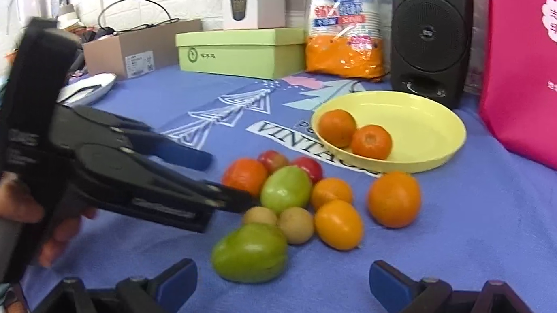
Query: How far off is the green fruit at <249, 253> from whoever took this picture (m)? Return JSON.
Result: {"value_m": 0.171}
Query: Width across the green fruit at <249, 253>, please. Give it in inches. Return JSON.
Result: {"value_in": 1.8}
